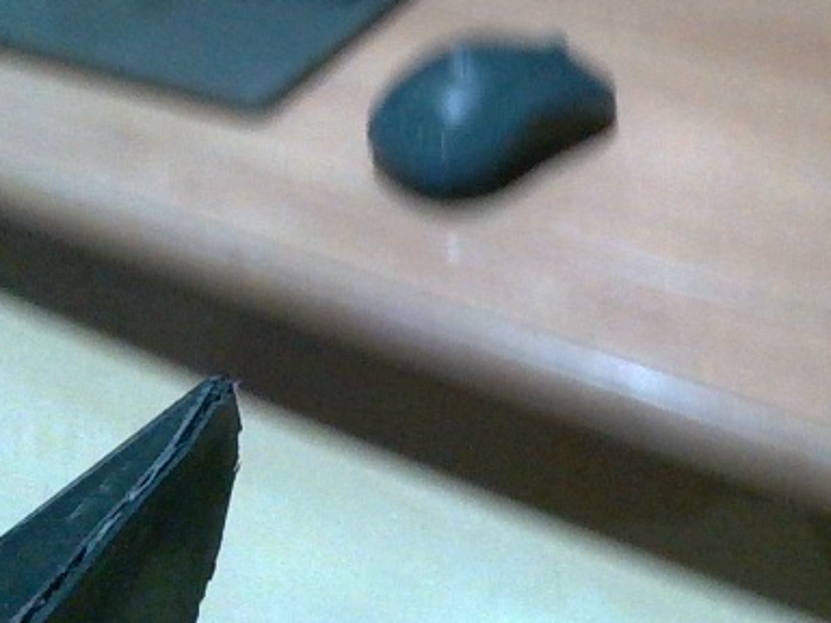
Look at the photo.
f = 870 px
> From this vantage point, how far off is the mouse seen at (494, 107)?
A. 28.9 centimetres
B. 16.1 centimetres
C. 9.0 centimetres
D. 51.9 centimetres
A
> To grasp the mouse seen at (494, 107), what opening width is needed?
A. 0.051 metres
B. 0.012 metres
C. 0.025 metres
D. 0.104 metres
A
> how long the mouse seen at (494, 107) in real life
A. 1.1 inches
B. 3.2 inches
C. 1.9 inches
B
